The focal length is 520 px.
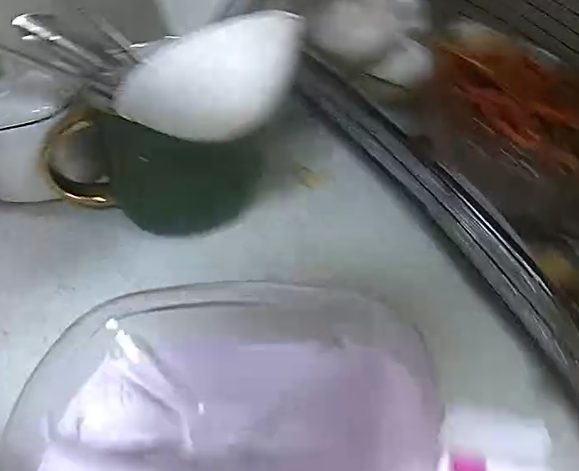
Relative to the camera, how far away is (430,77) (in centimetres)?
33.0

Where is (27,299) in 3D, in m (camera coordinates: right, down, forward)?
(-0.154, 0.030, 0.273)

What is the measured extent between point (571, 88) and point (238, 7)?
199 millimetres

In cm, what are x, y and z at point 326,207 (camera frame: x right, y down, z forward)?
(2.4, -1.9, 33.0)

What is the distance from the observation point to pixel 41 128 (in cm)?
27.1

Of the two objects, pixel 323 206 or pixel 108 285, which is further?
pixel 323 206

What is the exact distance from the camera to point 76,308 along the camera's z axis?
268 mm

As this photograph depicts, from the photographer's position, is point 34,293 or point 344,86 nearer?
point 34,293

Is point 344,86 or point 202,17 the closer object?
point 202,17

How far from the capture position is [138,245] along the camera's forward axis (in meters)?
0.302

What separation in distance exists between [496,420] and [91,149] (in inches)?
10.40

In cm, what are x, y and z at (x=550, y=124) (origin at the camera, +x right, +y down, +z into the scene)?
(15.2, -7.5, 27.4)

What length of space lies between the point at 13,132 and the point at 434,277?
0.261m

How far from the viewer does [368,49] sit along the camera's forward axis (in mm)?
312

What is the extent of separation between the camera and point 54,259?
0.295 metres

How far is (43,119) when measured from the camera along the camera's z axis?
0.886ft

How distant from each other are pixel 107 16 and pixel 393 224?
0.722 feet

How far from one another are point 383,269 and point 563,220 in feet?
0.354

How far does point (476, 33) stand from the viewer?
0.320 metres

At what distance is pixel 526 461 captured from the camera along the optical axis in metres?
0.197

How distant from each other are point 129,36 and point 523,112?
0.235 meters
